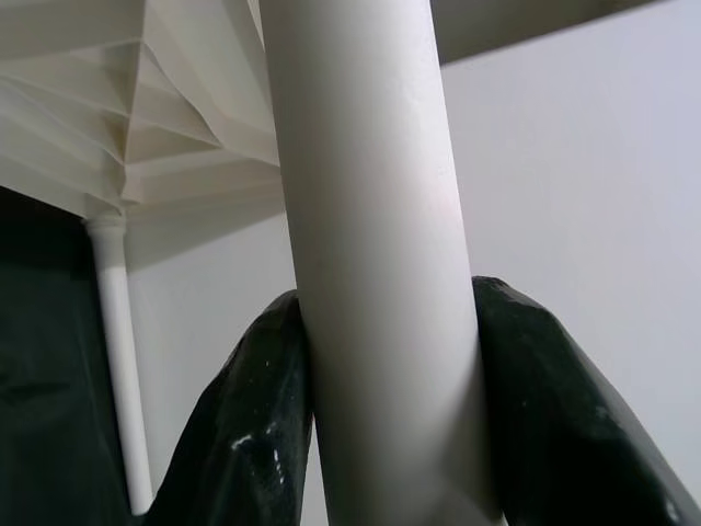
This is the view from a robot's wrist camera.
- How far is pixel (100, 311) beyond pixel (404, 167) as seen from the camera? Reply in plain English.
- The extra depth of pixel (100, 311) over pixel (404, 167) is 47.9 centimetres.
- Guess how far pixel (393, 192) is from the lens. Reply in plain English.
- Measured from the camera, pixel (393, 192) is 7.0 centimetres away.
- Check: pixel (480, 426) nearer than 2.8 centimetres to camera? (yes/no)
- No.
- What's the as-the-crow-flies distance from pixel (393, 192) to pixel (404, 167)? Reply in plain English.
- The 3D distance between pixel (393, 192) and pixel (404, 167) comes to 0.5 centimetres.
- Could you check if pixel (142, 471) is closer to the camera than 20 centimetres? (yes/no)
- No.
